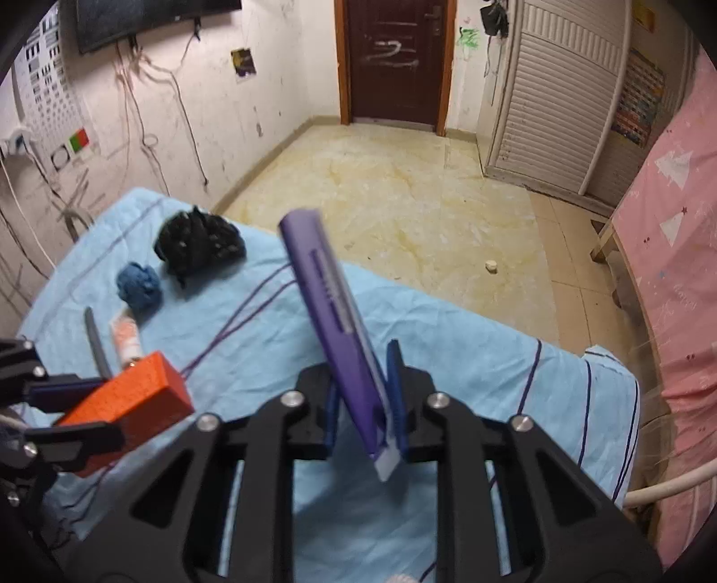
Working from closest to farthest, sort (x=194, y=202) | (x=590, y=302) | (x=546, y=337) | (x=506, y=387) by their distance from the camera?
(x=506, y=387) < (x=546, y=337) < (x=590, y=302) < (x=194, y=202)

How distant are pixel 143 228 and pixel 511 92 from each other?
1.733 m

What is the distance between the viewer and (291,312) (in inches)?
6.05

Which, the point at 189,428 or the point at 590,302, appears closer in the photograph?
the point at 189,428

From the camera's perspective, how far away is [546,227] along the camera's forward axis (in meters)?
1.329

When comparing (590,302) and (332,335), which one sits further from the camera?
(590,302)

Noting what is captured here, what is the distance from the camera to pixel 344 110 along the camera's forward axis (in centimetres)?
206.0

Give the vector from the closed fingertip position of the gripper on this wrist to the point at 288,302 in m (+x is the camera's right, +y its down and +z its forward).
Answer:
(-0.045, -0.025, 0.029)

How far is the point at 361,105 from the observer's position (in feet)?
6.691

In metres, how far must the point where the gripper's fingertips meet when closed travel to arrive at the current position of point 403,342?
0.023

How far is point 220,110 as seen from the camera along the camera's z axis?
1140mm

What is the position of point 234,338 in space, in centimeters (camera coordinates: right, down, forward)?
(-7.4, 3.2, 14.4)

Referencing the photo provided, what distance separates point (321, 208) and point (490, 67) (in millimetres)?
1511

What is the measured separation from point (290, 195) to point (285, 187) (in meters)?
0.102

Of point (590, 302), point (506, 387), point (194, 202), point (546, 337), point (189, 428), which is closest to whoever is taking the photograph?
point (189, 428)

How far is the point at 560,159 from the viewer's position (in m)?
1.313

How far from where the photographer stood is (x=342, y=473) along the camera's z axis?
102mm

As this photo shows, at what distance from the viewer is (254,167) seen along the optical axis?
1.619 metres

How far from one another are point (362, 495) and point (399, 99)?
2.449 m

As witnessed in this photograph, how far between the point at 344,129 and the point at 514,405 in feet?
7.931

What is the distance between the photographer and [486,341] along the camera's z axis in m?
0.138

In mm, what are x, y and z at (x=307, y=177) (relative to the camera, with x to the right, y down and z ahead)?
(-353, -662, 1624)

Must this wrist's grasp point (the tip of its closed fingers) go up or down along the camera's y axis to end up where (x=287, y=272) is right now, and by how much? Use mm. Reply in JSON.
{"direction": "up", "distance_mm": 43}

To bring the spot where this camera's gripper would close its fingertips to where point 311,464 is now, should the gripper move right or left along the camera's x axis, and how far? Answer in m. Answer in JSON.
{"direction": "left", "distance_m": 0.025}

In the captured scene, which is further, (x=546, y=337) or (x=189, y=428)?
(x=546, y=337)

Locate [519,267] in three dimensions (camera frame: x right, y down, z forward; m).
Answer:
(0.731, -0.070, 1.150)

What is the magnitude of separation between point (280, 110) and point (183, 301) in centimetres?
208.1
